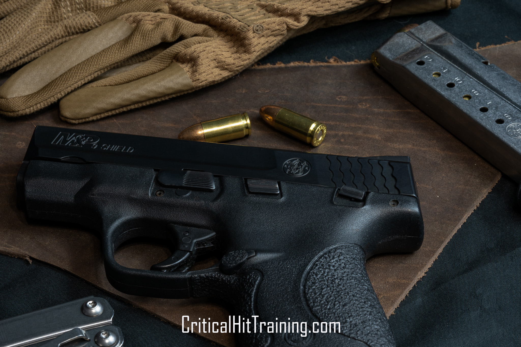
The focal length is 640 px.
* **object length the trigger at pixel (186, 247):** 2.2 cm.
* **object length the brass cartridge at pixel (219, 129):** 3.0 cm.
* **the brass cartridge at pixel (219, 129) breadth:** 1.0 cm.
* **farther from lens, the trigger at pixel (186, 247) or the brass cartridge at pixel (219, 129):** The brass cartridge.
